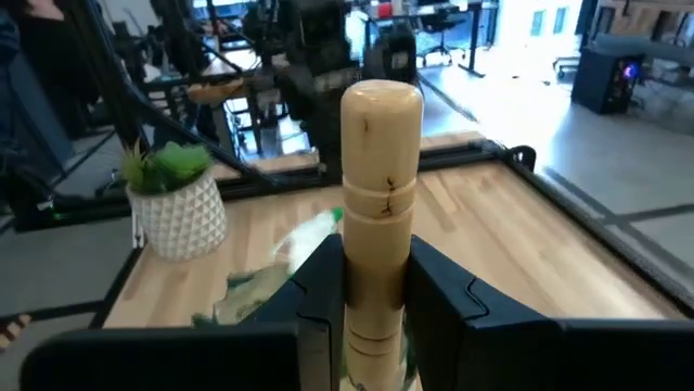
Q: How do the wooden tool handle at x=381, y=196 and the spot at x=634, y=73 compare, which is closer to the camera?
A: the wooden tool handle at x=381, y=196
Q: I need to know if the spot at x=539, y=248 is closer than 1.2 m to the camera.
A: yes
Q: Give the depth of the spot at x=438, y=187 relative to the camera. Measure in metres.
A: around 0.694 m
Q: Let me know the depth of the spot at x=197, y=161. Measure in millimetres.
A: around 549 mm
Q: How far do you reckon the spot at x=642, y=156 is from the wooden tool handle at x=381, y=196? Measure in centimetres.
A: around 292.0 cm
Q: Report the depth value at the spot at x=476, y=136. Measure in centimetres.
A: around 84.6 cm
